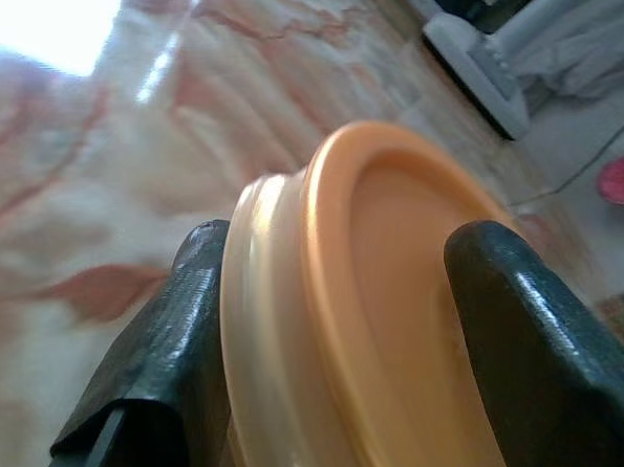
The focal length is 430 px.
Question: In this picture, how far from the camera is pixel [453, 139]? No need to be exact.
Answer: 434 mm.

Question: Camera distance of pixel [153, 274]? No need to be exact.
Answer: 123 mm.

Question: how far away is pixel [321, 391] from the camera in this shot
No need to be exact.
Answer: 63 mm.

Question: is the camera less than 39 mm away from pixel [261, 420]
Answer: No.

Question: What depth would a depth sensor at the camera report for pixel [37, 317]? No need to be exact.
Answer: 98 mm.

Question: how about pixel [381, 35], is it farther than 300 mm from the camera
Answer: Yes.

